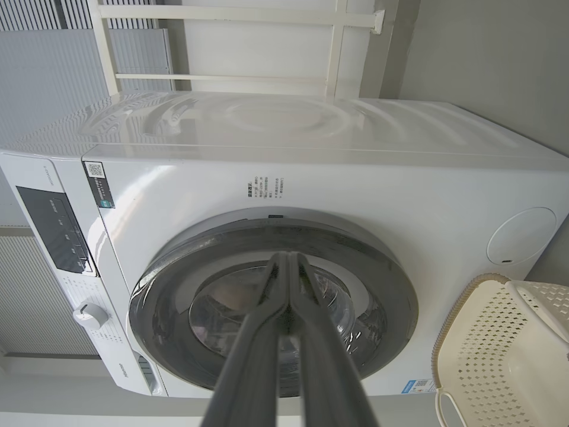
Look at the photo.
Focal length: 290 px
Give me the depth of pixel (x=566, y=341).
29.5 centimeters
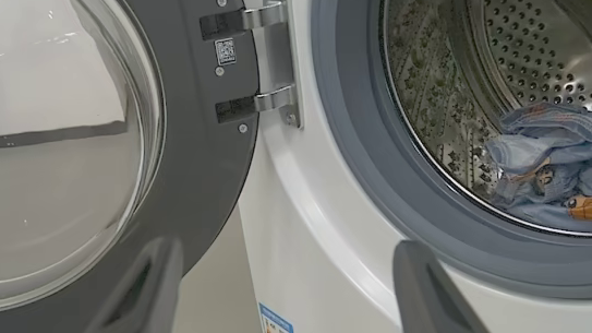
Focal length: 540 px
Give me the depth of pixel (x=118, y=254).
46.1 centimeters
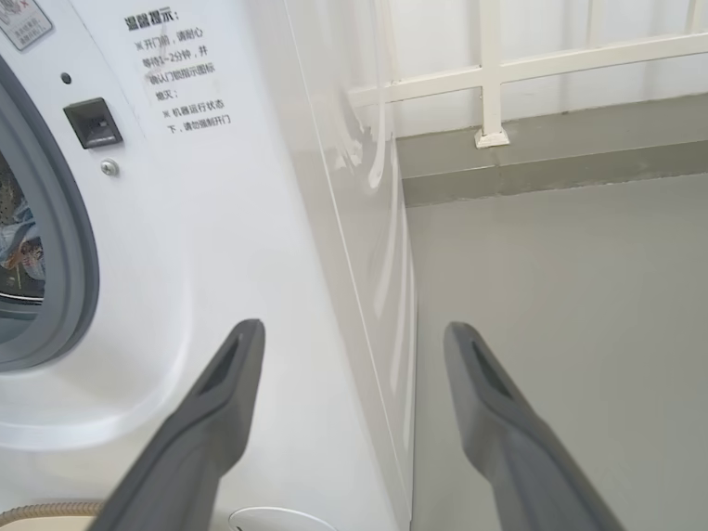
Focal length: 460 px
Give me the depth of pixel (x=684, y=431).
49.7 centimeters
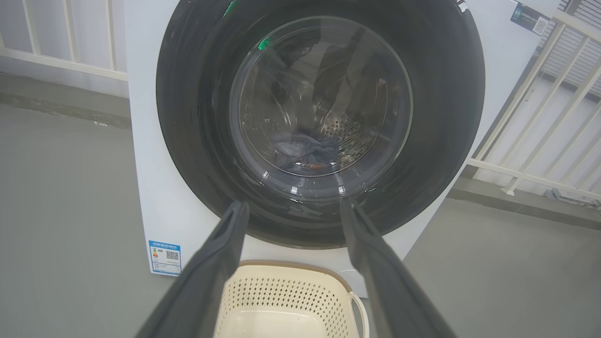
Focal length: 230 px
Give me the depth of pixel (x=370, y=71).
34.4 centimeters
